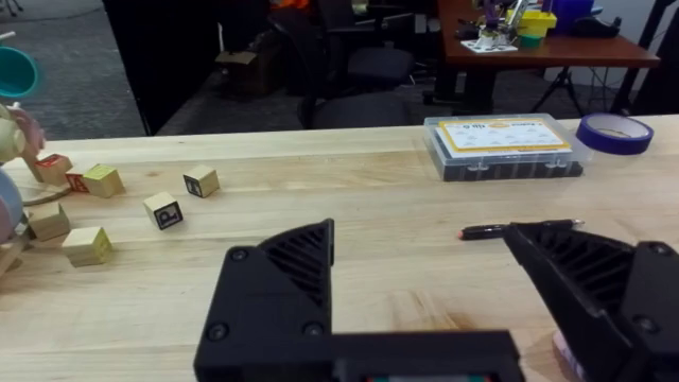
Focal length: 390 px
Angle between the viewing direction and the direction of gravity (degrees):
53
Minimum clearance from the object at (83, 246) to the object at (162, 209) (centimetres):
4.5
